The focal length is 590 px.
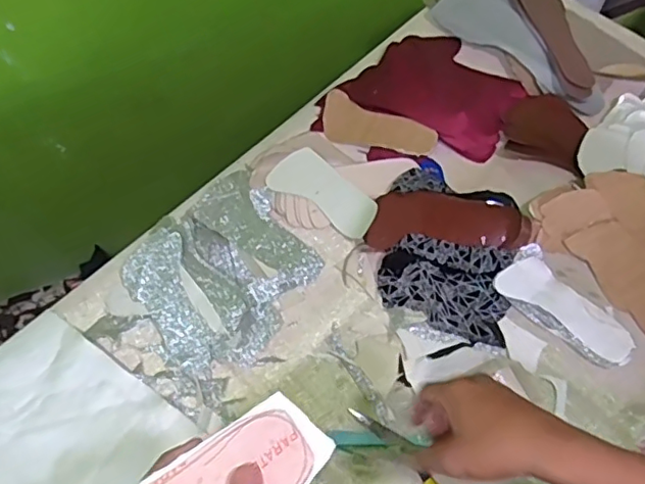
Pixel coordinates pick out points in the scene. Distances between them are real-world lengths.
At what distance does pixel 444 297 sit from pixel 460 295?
20 mm

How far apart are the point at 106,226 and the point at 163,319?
88.6 centimetres

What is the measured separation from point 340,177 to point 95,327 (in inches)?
14.21

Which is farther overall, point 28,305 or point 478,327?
point 28,305

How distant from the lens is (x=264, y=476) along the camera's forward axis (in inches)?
13.23

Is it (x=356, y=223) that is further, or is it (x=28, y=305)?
(x=28, y=305)

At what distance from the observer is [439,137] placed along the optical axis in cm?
82.2

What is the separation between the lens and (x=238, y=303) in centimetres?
71.9

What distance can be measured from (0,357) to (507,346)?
2.013ft

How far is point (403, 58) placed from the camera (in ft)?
2.85

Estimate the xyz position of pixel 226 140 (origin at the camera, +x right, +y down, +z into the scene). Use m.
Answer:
(-0.244, -0.257, 1.502)

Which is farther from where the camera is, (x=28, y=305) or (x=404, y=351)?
(x=28, y=305)

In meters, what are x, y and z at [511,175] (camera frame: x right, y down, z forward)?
(0.258, -0.091, 0.808)

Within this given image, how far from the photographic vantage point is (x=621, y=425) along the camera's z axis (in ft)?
2.20

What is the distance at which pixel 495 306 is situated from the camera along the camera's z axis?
71.9 cm

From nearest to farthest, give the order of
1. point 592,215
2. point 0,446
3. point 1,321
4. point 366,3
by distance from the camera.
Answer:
point 0,446
point 592,215
point 366,3
point 1,321

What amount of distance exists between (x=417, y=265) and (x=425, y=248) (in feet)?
0.08

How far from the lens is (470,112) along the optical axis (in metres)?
0.83

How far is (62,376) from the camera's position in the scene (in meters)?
0.71

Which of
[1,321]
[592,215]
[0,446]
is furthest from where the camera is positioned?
[1,321]

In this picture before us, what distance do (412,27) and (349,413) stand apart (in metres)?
0.61

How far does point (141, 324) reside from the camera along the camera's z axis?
731mm

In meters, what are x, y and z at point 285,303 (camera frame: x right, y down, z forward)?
(-0.047, 0.077, 0.741)
